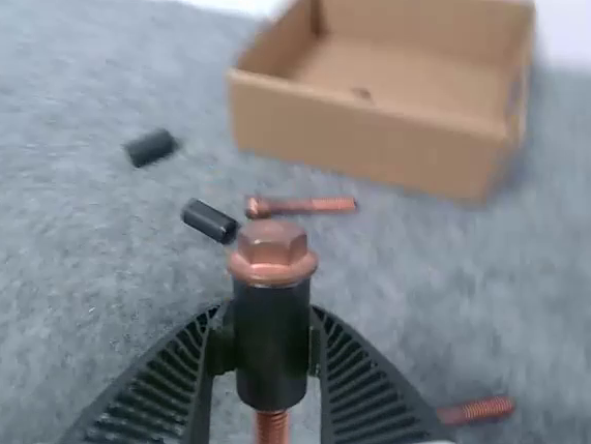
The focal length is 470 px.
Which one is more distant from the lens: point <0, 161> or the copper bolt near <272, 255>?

point <0, 161>

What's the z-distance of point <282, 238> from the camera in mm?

112

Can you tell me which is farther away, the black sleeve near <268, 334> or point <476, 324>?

point <476, 324>

